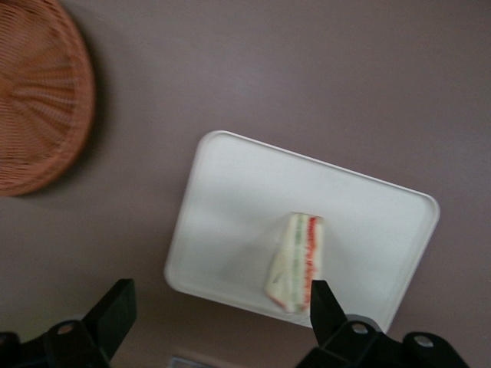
Q1. Work out how much the end effector should move sideways and vertically to point at the basket at 38,92. I need it in centimetres.
A1. 27.6 cm left and 14.2 cm up

Q2. In the left-right direction, how far is the sandwich at 298,261 from the fingers? I need it in centimetres.
A2. 8.3 cm right

Q3. Project the fingertip-to-sandwich at 298,261 vector onto the approach axis: how long is it? I need it in centimetres.
A3. about 23.5 cm

Q4. Gripper aimed at the tray at 230,192, within 3 cm? Write 1 for yes and 0 for no.
A4. 1

